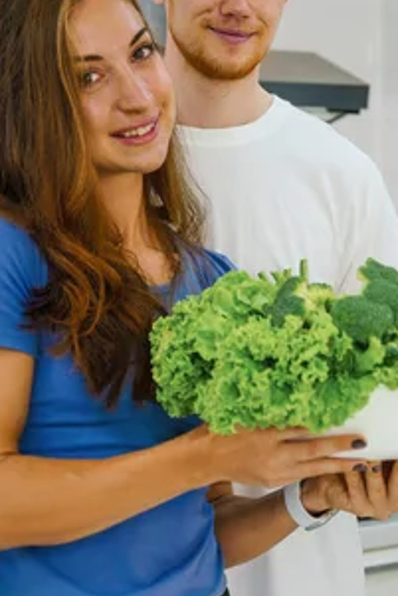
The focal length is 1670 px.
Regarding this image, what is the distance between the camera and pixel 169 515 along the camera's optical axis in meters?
1.65

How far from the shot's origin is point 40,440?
1.60 m

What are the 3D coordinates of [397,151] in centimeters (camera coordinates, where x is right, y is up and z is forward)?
(47, 35, 392)

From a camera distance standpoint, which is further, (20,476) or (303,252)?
(303,252)

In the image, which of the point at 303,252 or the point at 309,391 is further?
the point at 303,252

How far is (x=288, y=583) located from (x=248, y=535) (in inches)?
11.2

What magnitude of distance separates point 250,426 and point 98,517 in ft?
0.56

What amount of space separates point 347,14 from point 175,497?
2422 millimetres

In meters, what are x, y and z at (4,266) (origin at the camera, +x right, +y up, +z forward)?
(-0.18, 0.03, 1.56)

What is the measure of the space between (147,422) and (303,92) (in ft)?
5.91

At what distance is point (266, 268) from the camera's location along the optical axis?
2.06 m

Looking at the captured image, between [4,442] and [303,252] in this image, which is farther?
[303,252]

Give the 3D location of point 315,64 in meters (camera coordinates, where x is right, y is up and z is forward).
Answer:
(0.25, 0.50, 3.53)

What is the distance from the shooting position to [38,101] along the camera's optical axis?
1.61 m

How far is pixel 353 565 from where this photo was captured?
7.02 feet

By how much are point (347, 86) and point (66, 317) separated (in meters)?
1.92

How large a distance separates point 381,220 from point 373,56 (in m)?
1.88

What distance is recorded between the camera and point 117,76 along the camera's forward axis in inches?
65.4

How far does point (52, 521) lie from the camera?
5.01 ft

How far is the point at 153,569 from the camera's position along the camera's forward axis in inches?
64.0

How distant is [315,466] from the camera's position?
155 centimetres
